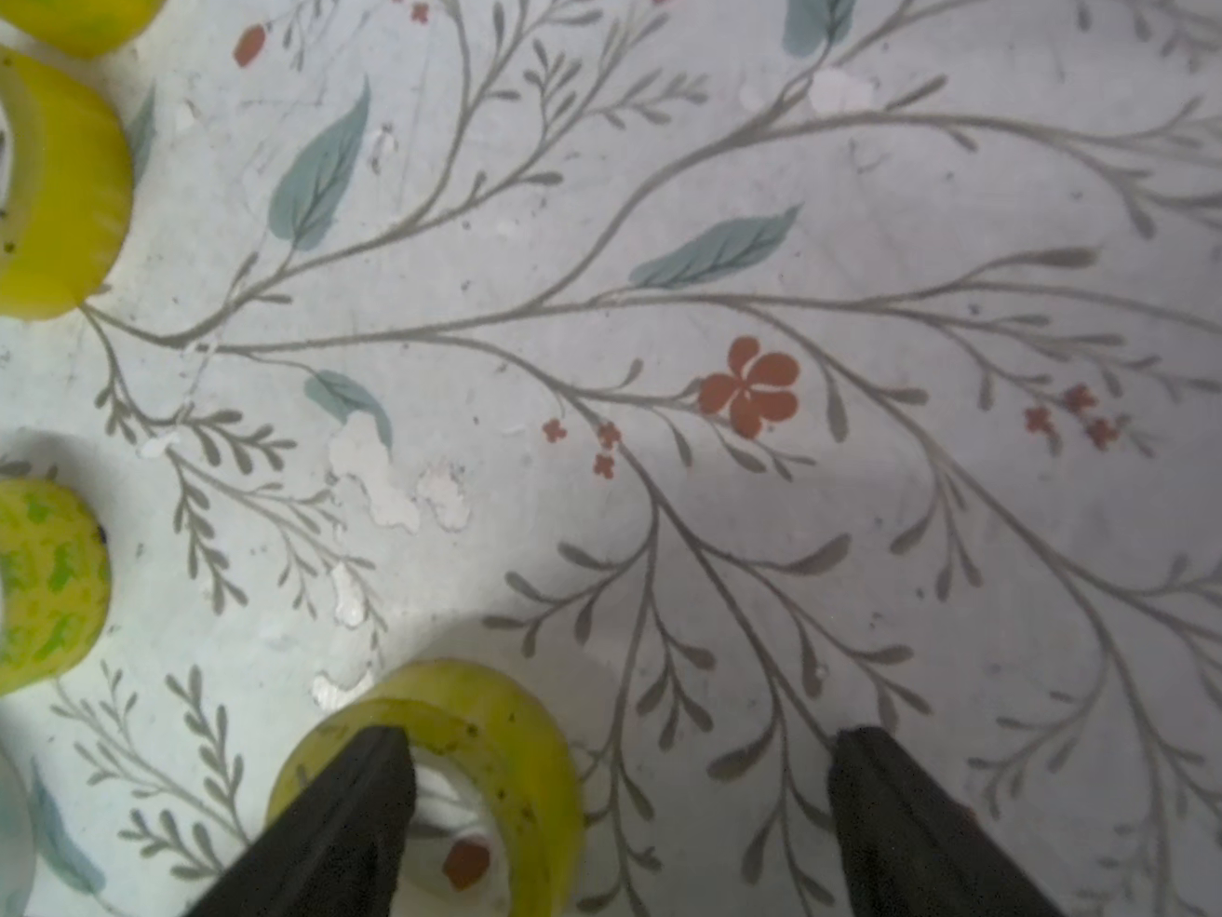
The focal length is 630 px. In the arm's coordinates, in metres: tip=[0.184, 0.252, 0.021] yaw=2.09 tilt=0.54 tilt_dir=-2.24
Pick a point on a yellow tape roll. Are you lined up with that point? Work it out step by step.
Yellow tape roll: pixel (517, 734)
Where the gripper would land: (636, 736)
Offset right in the image: about -0.018 m
Offset up in the image: about 0.002 m
Image right, in the arm's axes = (cos(yaw), sin(yaw)) = (cos(2.09), sin(2.09)) = (-0.496, 0.868)
Image up, in the arm's axes = (-sin(yaw), cos(yaw)) = (-0.868, -0.496)
Move = offset right * image right + offset up * image up = -0.018 * (-0.496, 0.868) + 0.002 * (-0.868, -0.496) = (0.007, -0.017) m
Goal = tip + move = (0.184, 0.252) + (0.007, -0.017) = (0.191, 0.235) m
Distance to move = sqrt(0.007^2 + (-0.017)^2) = 0.018 m
Lined up (within 0.02 m)? 0.018 < 0.02, so yes
